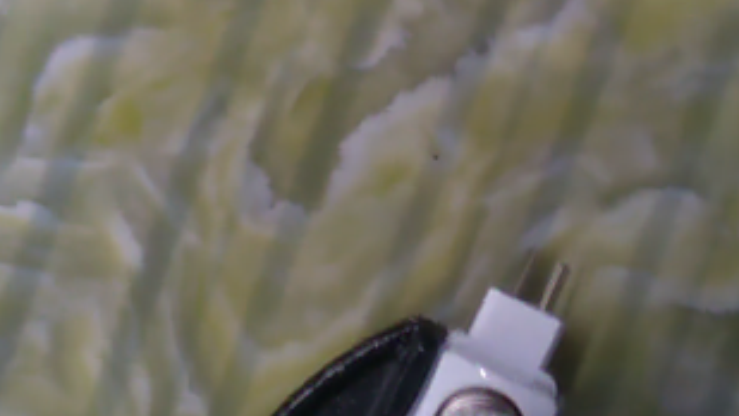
What is the direct line distance between the surface at (13, 92) and the surface at (359, 381), in centimeters? Round it. Format: JSON
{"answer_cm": 15}
Can you tell how far the surface at (13, 92) is from the camera, in centimeters? Round it. Format: JSON
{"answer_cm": 38}
distance from camera to the surface at (120, 312), in centimeters? Round it. Format: JSON
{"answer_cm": 38}
